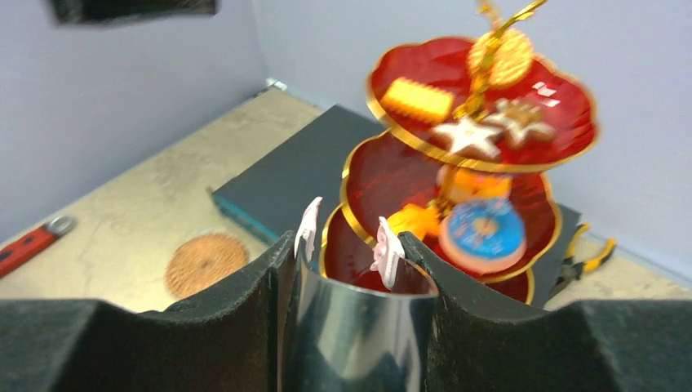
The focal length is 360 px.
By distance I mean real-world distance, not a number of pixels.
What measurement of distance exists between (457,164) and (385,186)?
14.6 centimetres

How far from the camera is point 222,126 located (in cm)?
68.5

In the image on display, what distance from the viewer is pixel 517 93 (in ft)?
0.915

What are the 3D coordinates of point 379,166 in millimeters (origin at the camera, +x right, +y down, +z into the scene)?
(27, -36, 359)

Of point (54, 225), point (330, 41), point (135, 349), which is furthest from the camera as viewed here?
point (330, 41)

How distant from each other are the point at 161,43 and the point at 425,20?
44.0 centimetres

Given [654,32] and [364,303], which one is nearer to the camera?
[364,303]

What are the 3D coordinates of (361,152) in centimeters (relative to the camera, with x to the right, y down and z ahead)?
(0.9, -5.0, 35.6)

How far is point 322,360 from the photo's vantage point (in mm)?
85

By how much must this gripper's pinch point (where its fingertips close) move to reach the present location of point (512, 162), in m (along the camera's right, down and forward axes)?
(0.102, -0.040, 0.074)

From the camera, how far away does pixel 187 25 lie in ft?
2.029

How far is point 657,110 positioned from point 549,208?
22.9 centimetres

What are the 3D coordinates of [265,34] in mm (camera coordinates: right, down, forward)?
(-184, -352, 743)

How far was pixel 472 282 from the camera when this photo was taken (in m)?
0.091

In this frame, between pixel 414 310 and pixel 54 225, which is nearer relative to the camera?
pixel 414 310

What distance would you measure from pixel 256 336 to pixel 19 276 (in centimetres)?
57.4

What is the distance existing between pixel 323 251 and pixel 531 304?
0.246m

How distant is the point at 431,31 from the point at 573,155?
1.278 ft

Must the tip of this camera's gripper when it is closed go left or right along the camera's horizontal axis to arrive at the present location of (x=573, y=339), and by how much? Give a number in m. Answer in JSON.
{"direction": "right", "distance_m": 0.025}

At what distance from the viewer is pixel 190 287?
1.488ft

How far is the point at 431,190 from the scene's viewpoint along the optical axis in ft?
1.185

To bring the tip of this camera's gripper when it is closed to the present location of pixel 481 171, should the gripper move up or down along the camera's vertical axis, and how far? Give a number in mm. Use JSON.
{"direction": "up", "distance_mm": 33}

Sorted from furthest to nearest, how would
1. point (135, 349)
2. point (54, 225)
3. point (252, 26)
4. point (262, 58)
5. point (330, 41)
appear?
1. point (262, 58)
2. point (252, 26)
3. point (330, 41)
4. point (54, 225)
5. point (135, 349)

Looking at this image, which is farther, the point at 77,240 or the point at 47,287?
the point at 77,240

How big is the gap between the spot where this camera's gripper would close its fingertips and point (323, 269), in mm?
244

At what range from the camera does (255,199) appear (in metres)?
0.503

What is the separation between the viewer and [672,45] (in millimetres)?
370
